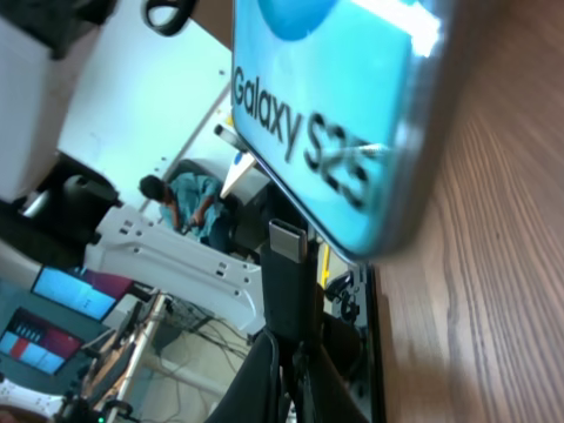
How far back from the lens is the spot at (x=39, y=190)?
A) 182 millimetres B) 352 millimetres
B) 352 millimetres
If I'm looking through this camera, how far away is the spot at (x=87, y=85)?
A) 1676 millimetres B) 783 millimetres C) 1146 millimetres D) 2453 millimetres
D) 2453 millimetres
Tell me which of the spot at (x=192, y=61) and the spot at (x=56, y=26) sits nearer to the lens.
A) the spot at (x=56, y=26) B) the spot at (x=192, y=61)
A) the spot at (x=56, y=26)
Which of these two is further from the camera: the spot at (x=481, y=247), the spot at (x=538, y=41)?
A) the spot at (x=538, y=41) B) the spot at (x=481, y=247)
A) the spot at (x=538, y=41)
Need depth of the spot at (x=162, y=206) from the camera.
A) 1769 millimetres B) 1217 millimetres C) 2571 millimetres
C) 2571 millimetres
